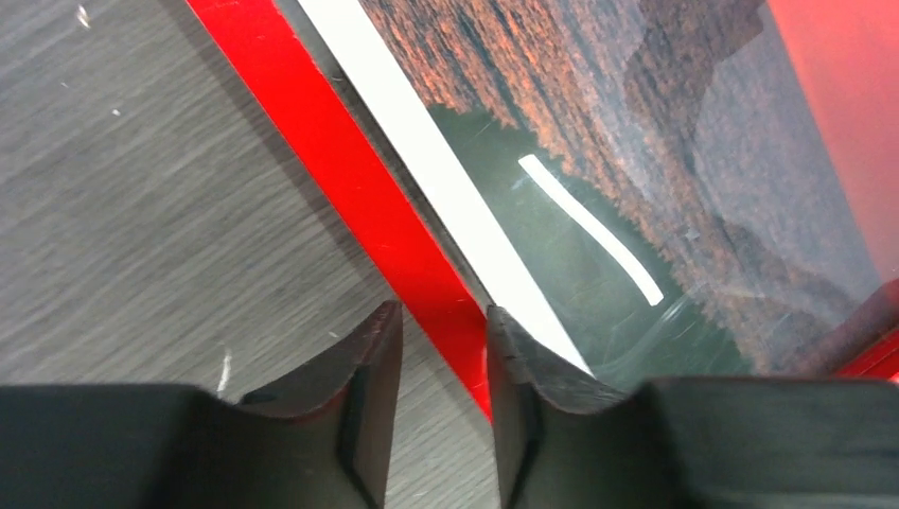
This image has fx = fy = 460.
lateral delta fingertips to the white strip at column 345, row 27
Answer: 3.1 centimetres to the left
Forward distance along the gripper's axis, fingertips to the white strip at column 345, row 27?
Answer: 6.8 centimetres
